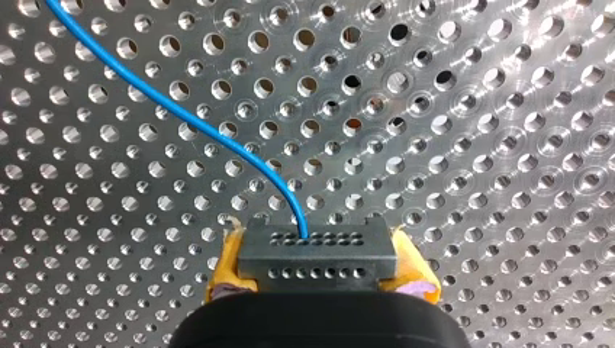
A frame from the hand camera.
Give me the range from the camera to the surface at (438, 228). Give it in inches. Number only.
8.9
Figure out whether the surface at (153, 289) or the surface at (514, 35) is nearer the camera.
surface at (514, 35)
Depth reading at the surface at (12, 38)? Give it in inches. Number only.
7.9
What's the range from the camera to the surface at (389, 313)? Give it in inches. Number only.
3.2
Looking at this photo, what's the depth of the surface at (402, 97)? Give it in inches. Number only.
7.7
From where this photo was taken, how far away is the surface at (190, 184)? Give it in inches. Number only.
8.9
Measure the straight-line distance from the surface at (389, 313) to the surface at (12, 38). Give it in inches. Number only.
8.4
